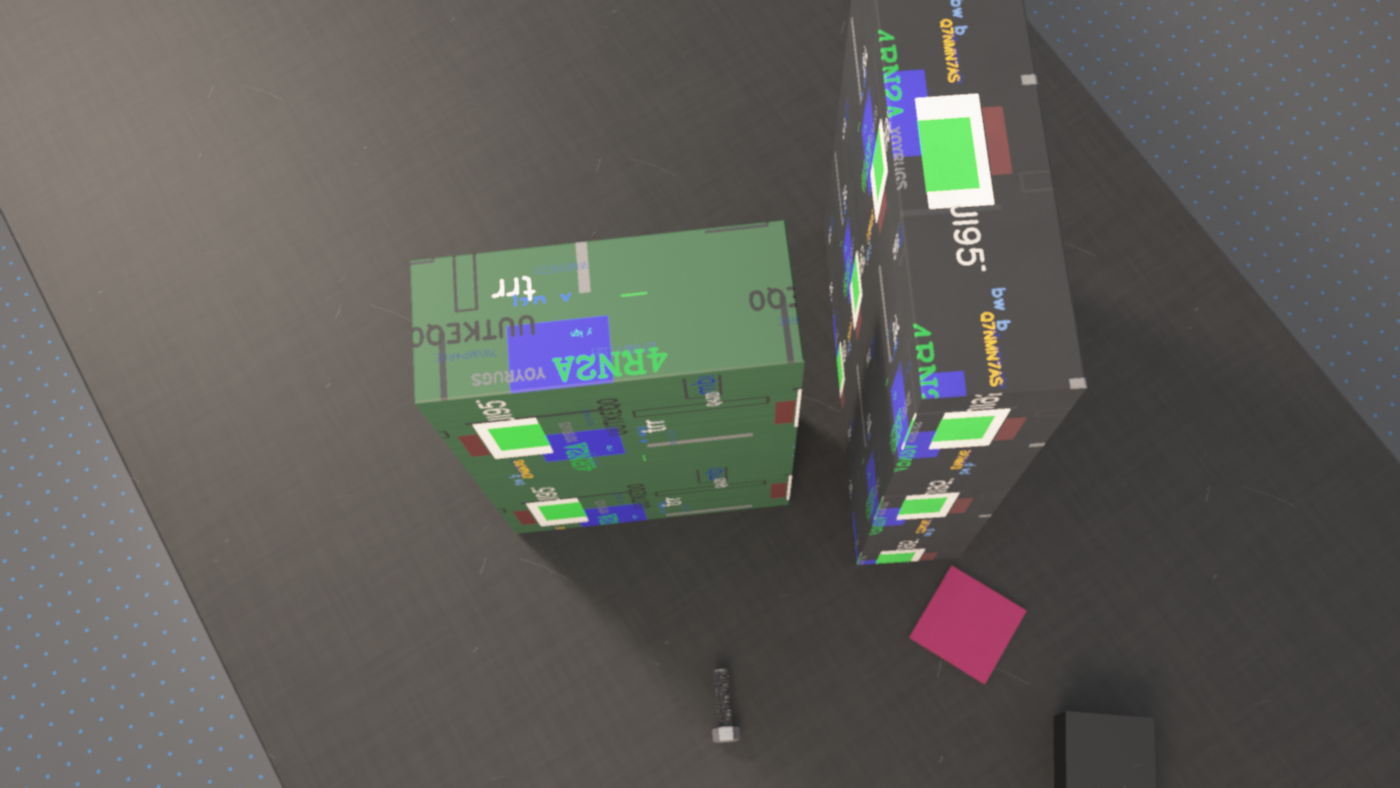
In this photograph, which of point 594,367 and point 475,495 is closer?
point 594,367

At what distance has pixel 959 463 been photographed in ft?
1.756

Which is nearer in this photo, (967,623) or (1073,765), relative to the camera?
(1073,765)

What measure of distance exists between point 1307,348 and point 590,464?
3.627ft

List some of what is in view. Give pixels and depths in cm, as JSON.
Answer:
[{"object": "tile", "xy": [967, 624], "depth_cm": 71.3}]

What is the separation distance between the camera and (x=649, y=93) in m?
0.830

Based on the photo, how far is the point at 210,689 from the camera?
1375 millimetres

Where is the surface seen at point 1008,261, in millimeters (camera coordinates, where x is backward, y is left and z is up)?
(-465, -110, 47)

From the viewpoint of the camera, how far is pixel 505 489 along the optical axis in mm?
650

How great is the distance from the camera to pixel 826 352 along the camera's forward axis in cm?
77.0

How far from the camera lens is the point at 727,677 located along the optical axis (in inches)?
27.77

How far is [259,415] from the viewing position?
77.0cm

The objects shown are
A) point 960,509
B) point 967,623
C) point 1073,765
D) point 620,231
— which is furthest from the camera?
point 620,231

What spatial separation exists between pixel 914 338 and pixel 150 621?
118.2cm

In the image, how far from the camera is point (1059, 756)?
679 mm

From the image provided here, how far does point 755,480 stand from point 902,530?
0.269ft

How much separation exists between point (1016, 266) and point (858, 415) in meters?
0.212

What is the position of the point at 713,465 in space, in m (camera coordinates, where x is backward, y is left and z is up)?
(-0.647, -0.007, -0.035)
